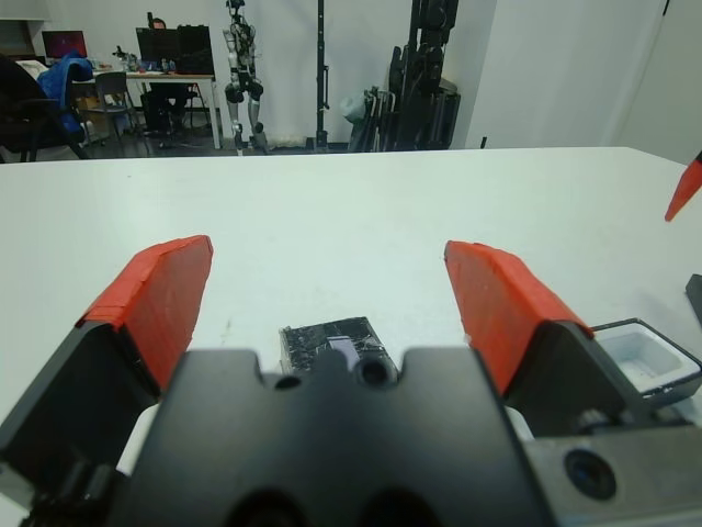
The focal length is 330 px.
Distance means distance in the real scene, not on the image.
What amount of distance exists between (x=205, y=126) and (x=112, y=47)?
3.343 ft

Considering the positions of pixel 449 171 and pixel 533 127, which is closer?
pixel 449 171

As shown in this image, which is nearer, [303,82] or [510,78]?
[510,78]

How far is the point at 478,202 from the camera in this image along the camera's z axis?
470mm

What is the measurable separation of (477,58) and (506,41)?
0.158 meters

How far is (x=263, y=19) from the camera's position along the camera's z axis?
7.634 feet

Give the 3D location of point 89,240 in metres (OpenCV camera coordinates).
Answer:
(-0.239, -0.036, 0.326)

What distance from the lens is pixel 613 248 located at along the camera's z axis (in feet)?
1.212

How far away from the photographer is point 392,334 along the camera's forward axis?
23.5 centimetres

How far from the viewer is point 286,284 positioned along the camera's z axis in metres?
0.279

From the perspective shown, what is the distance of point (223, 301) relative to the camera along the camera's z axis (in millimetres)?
257

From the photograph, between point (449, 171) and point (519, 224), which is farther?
point (449, 171)

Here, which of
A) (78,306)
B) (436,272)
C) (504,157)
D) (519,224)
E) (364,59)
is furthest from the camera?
(364,59)

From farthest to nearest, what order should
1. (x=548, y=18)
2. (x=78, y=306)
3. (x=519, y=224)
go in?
(x=548, y=18) → (x=519, y=224) → (x=78, y=306)

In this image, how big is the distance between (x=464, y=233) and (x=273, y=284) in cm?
23.4

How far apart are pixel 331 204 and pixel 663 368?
349 mm

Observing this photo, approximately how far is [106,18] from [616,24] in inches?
149.11

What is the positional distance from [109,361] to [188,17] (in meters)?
3.776

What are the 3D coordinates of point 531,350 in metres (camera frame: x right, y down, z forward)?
(0.048, 0.018, 0.078)

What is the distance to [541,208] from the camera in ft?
1.524

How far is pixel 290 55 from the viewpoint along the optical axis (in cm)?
245.3

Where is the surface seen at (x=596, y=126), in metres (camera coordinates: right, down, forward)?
(1.649, -0.930, 2.016)

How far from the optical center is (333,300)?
0.870ft
